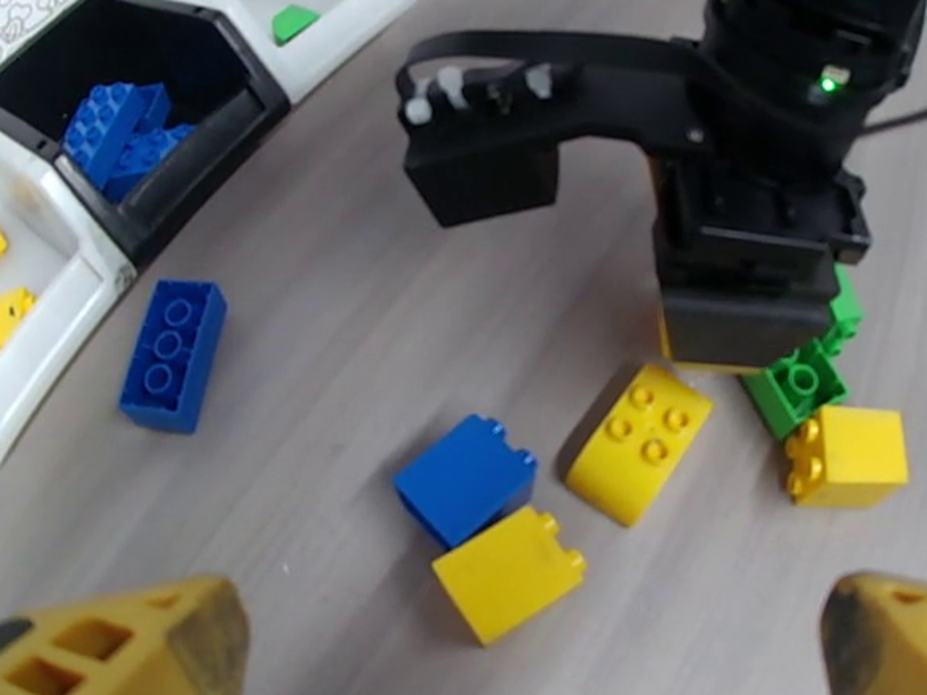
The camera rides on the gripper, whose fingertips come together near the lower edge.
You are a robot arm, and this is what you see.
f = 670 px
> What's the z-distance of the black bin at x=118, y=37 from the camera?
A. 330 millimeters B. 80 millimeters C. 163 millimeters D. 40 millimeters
A.
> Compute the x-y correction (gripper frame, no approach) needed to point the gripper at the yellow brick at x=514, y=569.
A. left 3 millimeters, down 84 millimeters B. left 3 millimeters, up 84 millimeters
A.
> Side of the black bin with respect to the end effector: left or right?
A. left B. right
A.
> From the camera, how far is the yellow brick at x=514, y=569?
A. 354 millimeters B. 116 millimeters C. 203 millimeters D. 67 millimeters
C.
